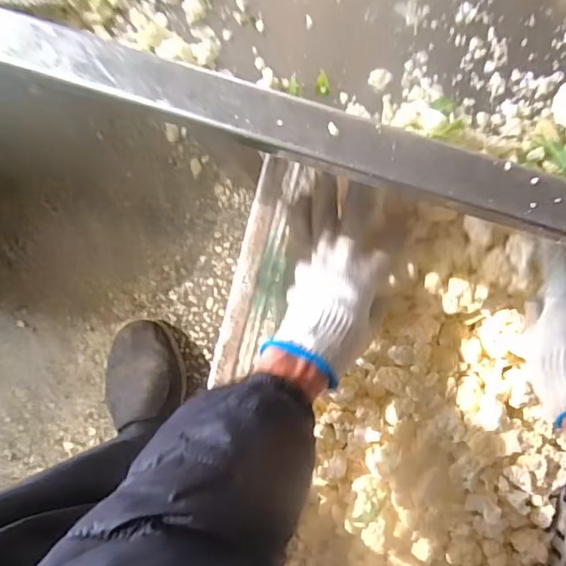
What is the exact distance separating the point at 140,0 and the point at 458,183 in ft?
0.756

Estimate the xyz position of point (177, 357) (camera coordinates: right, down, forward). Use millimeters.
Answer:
(-129, 104, 721)

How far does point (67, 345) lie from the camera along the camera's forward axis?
0.779 metres

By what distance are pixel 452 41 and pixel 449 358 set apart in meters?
0.327

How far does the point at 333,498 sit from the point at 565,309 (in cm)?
30.4

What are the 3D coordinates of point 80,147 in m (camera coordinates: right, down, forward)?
(-0.264, -0.178, 0.807)

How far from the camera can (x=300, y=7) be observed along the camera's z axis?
1.119ft

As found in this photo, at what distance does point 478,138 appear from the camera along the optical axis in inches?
11.56

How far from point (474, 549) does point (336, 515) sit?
5.86 inches

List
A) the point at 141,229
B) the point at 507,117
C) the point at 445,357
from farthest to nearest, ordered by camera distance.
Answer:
the point at 141,229
the point at 445,357
the point at 507,117

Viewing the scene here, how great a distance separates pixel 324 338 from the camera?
0.442 m

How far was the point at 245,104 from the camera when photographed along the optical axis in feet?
0.916

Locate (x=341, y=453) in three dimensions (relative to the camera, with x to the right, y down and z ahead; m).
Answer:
(0.066, 0.182, 0.535)

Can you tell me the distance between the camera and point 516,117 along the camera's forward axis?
303 millimetres

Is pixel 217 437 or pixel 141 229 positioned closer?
pixel 217 437

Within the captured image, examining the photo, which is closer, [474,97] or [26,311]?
[474,97]

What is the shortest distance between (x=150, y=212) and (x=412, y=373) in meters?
0.448

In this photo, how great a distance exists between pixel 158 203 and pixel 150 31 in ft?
1.461

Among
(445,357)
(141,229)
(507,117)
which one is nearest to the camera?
(507,117)

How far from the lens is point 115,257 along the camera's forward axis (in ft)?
2.573

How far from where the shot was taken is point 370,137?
26.5 cm

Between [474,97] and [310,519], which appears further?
[310,519]

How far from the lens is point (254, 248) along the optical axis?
1.473 feet
